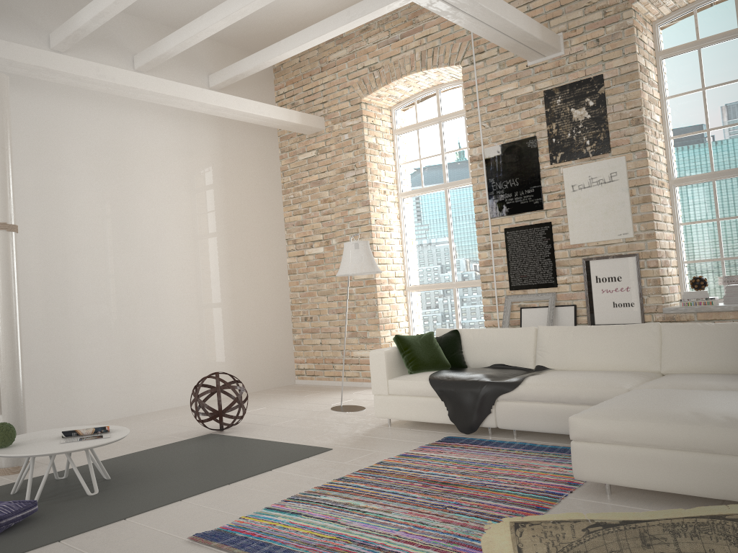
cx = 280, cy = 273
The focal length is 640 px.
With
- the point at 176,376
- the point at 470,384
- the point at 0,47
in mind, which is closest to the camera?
the point at 470,384

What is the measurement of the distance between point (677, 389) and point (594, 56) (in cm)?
382

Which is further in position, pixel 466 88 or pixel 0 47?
pixel 466 88

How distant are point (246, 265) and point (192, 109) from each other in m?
2.27

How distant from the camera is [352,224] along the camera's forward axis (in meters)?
8.48

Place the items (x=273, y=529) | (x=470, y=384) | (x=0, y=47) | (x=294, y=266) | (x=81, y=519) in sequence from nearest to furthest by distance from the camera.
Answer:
(x=273, y=529)
(x=81, y=519)
(x=470, y=384)
(x=0, y=47)
(x=294, y=266)

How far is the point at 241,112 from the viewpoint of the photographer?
778cm

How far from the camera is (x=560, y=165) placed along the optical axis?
6570mm

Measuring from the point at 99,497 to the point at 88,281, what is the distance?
11.4 feet

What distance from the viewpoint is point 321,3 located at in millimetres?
7850

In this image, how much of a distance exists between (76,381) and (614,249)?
563 cm

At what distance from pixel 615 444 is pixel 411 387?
2167 mm

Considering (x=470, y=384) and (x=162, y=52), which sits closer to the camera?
(x=470, y=384)

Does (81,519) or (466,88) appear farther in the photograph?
(466,88)

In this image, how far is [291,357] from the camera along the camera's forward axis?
9.22 metres

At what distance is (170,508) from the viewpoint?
3688mm

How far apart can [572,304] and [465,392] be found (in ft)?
7.19

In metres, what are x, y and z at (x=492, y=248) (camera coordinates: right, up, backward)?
(2.34, 0.27, -7.09)

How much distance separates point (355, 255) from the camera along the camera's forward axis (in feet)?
20.1

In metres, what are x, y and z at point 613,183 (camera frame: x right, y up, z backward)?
(3.21, 0.87, -6.19)

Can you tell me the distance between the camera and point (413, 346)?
5.67m

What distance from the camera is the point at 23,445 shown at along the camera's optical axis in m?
4.12

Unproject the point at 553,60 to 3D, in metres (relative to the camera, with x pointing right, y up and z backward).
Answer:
(2.81, 2.19, -6.61)
